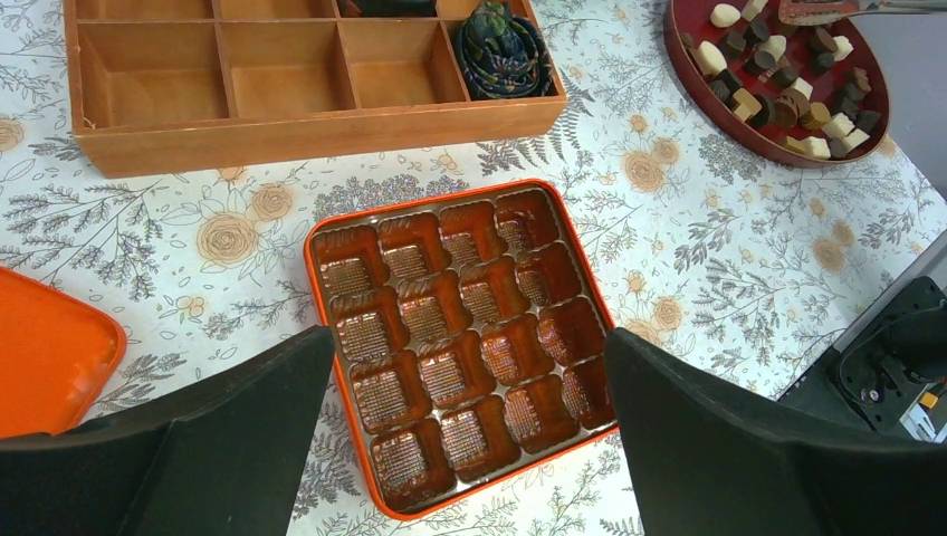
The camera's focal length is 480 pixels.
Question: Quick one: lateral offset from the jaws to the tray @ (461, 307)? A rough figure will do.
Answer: 8mm left

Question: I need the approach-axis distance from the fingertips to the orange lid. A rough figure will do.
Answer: 69mm

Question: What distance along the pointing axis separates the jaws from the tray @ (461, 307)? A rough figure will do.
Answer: 118mm

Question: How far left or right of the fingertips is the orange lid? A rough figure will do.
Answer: 245mm left

